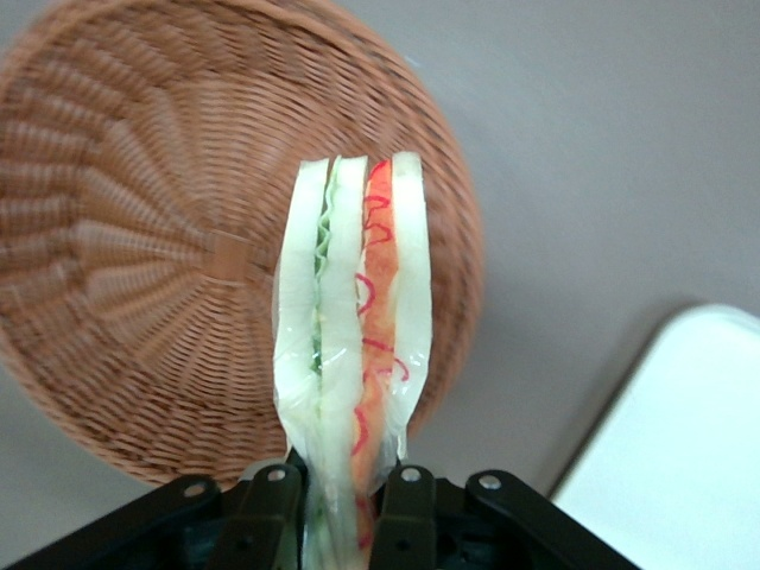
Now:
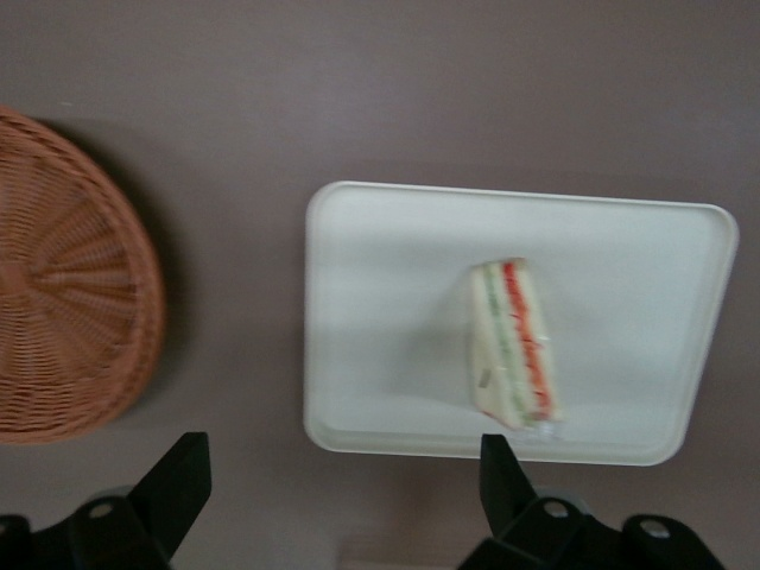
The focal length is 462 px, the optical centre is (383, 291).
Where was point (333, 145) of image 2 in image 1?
[736, 252]
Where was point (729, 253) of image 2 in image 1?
out of view
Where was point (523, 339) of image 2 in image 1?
out of view
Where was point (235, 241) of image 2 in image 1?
[540, 321]
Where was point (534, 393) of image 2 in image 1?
out of view
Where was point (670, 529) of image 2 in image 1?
on the gripper
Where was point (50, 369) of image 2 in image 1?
[215, 389]
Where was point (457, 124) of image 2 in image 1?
out of view
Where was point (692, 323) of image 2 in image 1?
out of view
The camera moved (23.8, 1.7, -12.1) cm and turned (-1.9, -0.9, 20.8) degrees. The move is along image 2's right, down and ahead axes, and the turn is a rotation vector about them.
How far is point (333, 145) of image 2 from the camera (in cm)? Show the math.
Same point in image 1: (736, 252)
Lens distortion: small
With the camera's turn undone = (736, 252) rotated by (1.9, 0.9, -20.8) degrees = (710, 110)
Disparity in x = 710 - 333 = 377 px
Pixels from centre = 710 - 383 = 327 px
Depth = (focal length * move right - pixels from centre * move ahead) / disparity = (462 * 23.8 - 327 * (-12.1)) / 377 = (10995.6 - (-3956.7)) / 377 = 14952.3 / 377 = 39.7 cm
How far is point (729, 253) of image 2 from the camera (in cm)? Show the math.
Same point in image 1: out of view, so can't triangulate
Estimated depth ≈ 41.7 cm
